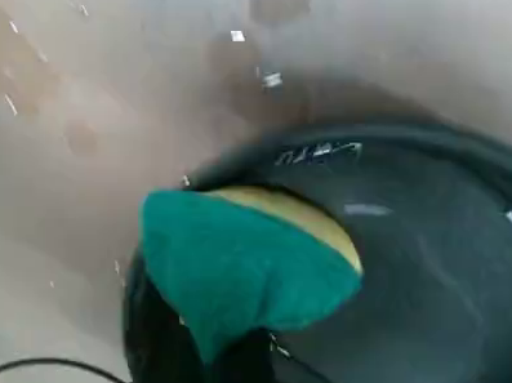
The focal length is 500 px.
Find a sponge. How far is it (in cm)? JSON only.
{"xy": [244, 265], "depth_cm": 13.7}
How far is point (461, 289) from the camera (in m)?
0.172
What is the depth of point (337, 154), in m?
0.160
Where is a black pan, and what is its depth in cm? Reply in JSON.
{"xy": [448, 289], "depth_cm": 17.2}
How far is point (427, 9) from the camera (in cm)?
14.5
